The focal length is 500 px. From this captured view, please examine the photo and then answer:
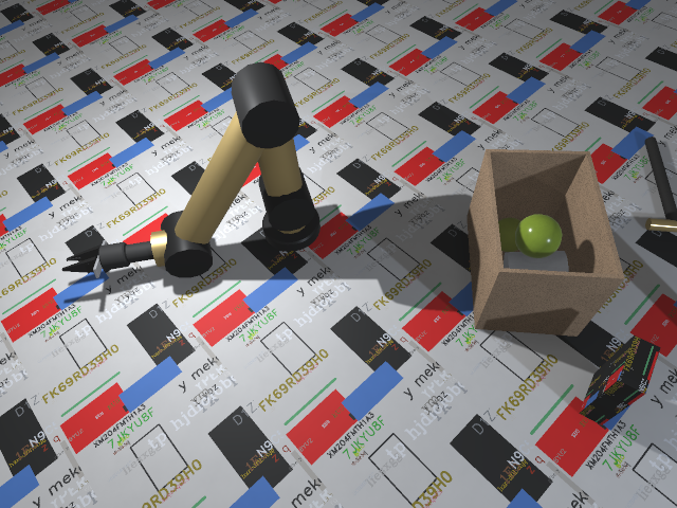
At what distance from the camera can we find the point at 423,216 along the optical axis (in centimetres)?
122.5

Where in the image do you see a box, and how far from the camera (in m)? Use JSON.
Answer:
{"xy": [620, 380], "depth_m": 0.807}

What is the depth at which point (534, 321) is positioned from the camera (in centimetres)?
100.0

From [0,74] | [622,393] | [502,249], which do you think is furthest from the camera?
[0,74]

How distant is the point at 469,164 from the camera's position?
131.8 centimetres

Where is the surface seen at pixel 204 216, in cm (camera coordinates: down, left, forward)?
(-7.8, 27.9, 101.9)

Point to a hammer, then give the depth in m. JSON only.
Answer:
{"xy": [666, 198], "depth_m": 1.200}

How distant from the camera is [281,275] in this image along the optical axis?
3.740 feet

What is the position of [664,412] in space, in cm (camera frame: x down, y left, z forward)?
(28.9, -59.5, 94.5)

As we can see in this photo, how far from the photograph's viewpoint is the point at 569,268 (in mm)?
1073

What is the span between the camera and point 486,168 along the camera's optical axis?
3.369ft

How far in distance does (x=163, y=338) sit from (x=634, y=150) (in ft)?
4.106

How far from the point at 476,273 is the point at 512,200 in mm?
210

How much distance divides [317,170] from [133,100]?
680 millimetres

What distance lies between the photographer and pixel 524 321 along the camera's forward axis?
1.004 meters

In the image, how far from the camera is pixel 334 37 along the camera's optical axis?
1.676 m

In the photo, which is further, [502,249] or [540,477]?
[502,249]

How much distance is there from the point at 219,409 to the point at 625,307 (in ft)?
2.816

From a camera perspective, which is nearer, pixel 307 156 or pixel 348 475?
pixel 348 475
